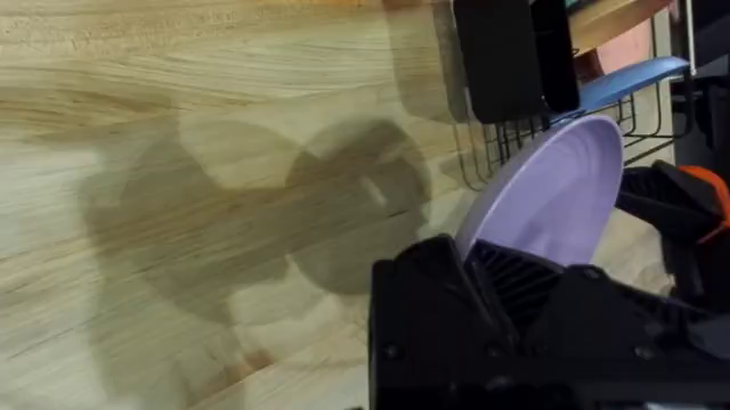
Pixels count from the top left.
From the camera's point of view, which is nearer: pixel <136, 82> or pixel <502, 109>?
pixel <136, 82>
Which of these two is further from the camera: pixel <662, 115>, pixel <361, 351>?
pixel <662, 115>
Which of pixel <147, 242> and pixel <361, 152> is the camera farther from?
pixel <361, 152>
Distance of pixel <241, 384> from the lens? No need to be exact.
approx. 36 cm
